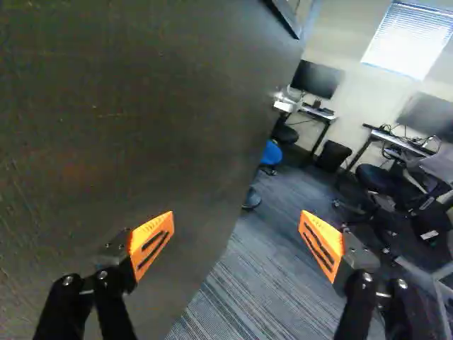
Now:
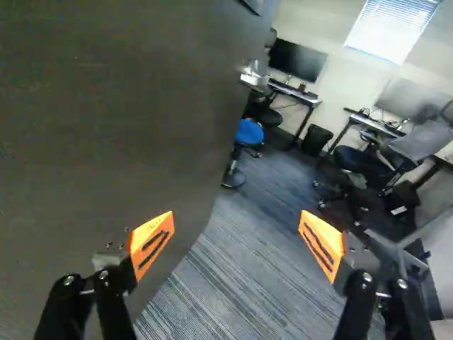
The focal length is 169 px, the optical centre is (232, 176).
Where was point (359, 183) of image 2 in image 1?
[387, 206]
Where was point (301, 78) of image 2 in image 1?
[315, 95]
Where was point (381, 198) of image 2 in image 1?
[408, 220]
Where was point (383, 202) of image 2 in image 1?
[411, 226]
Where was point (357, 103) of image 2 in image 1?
[376, 119]
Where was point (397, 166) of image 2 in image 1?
[429, 188]
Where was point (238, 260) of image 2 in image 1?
[256, 294]
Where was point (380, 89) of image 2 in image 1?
[401, 105]
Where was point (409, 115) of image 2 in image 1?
[435, 132]
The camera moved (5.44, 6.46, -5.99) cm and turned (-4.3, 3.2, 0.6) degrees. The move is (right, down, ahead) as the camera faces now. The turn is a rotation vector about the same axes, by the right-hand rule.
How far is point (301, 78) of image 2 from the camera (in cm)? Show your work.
Match in image 1: (315, 95)
Lens distortion: small
With the camera's turn undone = (315, 95) rotated by (4.3, -3.2, -0.6) degrees = (306, 80)
Parallax in x = 306 - 301 = 5 px, too small to triangulate
Estimated depth ≈ 244.5 cm
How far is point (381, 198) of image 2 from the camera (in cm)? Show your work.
Match in image 1: (408, 220)
Lens distortion: small
With the camera's turn undone = (408, 220) rotated by (4.3, -3.2, -0.6) degrees = (387, 203)
Parallax in x = 387 - 381 = 6 px, too small to triangulate
Estimated depth ≈ 222.0 cm
